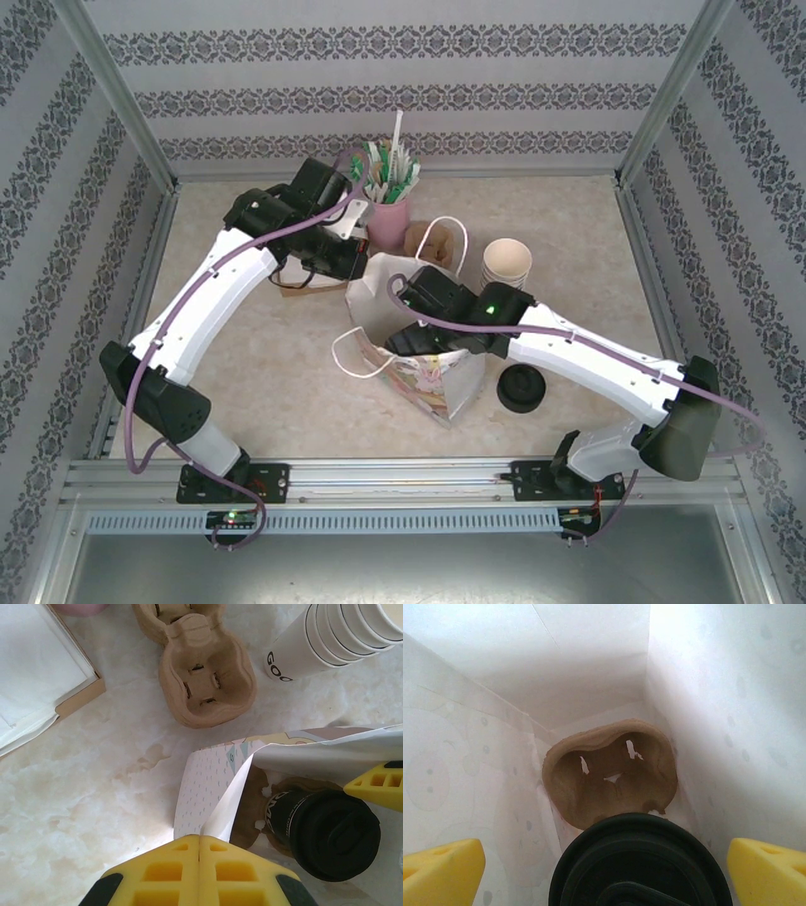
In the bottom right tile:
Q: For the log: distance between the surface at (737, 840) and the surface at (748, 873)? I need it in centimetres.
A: Around 1.1 centimetres
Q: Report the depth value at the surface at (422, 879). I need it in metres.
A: Around 0.065 metres
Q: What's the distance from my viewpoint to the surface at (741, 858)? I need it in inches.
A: Around 3.3 inches
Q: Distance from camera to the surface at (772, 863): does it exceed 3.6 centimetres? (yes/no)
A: Yes
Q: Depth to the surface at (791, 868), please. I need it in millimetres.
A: Around 68 millimetres
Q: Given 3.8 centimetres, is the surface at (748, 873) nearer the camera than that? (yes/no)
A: No
